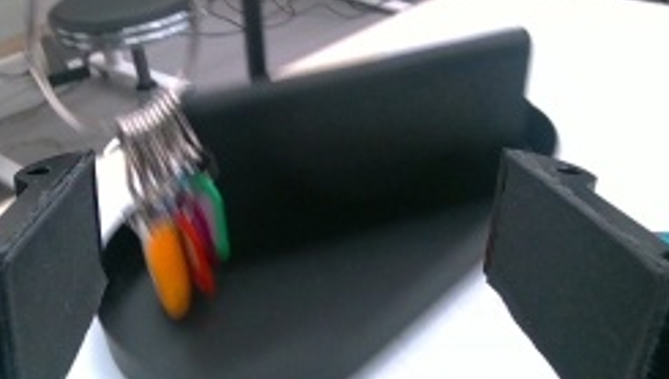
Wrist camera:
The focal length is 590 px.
Now find how far pixel (165, 66) is from pixel (361, 12). Report lengths in millimetres.

roughly 885 mm

Say the depth of pixel (506, 83). Report lengths in millimetres.

Pixel (506, 83) sits about 334 mm away.

Tell me the distance from the viewpoint to pixel (378, 107). Report lengths in millimetres.

I'd say 314 mm.

